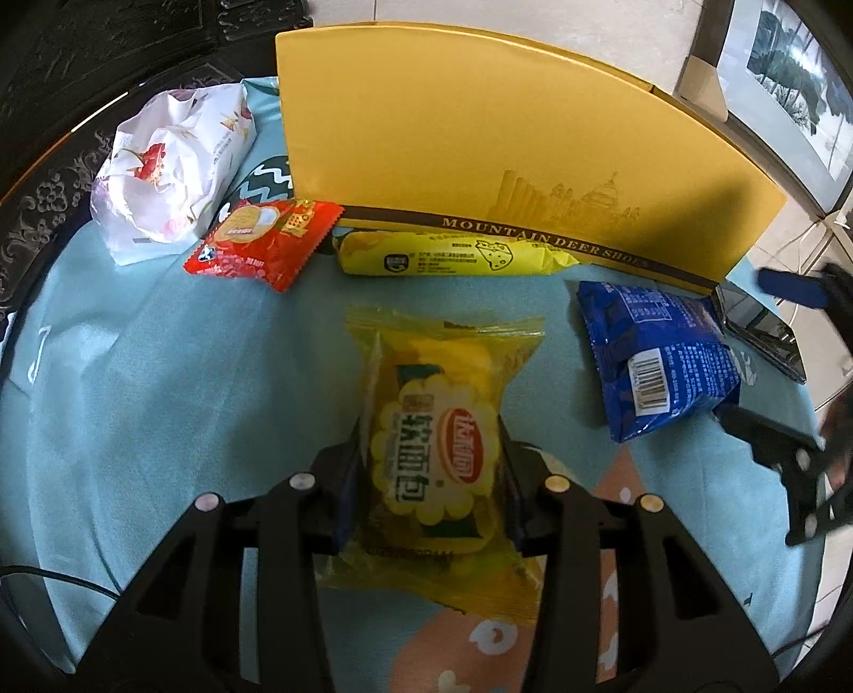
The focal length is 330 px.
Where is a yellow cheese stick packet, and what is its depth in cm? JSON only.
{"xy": [453, 255], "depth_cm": 15.5}
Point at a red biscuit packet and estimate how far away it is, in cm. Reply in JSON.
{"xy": [264, 240], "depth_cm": 14.3}
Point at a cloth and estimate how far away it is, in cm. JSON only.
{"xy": [613, 475], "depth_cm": 11.9}
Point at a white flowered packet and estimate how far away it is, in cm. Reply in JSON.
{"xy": [171, 160], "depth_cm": 14.6}
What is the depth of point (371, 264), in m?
0.152
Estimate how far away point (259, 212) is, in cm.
15.6
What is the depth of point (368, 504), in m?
0.081
